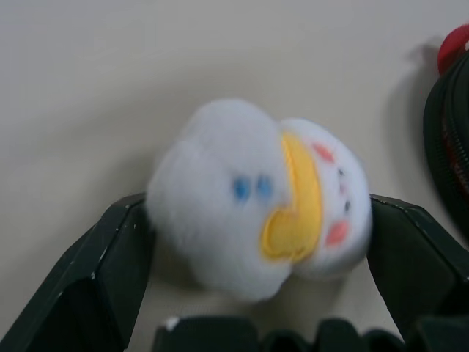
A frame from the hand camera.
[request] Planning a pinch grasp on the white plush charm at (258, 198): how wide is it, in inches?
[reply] 2.5
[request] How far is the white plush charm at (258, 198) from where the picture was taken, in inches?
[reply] 2.8
